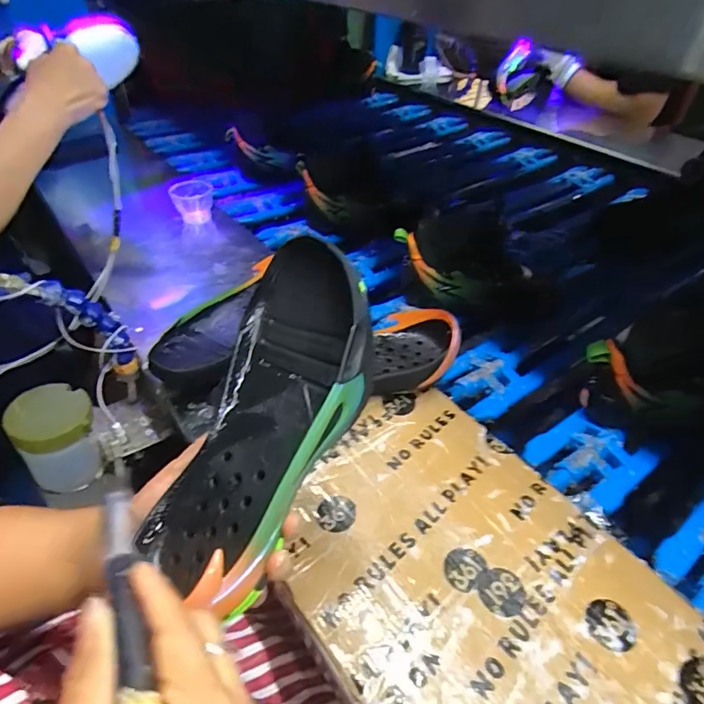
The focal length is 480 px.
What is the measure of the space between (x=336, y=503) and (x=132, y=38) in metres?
0.749

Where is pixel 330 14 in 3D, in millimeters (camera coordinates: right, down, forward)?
(-60, -943, 1354)

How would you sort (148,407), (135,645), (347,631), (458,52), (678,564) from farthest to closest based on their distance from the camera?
(458,52)
(148,407)
(678,564)
(347,631)
(135,645)

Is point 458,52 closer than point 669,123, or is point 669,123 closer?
point 669,123

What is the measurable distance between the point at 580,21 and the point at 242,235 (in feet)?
1.810

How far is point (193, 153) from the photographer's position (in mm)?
1099

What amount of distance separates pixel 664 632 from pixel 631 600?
26 mm

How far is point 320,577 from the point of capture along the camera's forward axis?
36.6 cm

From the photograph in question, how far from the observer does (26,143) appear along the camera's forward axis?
0.581 meters

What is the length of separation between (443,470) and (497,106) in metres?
1.241

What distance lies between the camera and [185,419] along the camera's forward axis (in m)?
0.487

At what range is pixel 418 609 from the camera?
0.351 meters

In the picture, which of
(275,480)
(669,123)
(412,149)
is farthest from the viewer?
(669,123)

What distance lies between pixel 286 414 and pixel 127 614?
0.139m

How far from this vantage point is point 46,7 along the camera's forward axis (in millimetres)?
925

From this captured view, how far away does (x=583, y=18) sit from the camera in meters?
0.368

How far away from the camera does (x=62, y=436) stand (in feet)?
1.558

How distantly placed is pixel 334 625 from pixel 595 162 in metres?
1.124

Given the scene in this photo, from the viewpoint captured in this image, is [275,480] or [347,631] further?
[347,631]

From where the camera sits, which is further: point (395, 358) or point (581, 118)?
point (581, 118)

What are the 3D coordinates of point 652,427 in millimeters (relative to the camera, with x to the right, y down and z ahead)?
(342, 86, 550)

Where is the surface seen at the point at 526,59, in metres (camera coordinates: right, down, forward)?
(0.466, -0.781, 1.294)

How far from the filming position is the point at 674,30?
383 millimetres
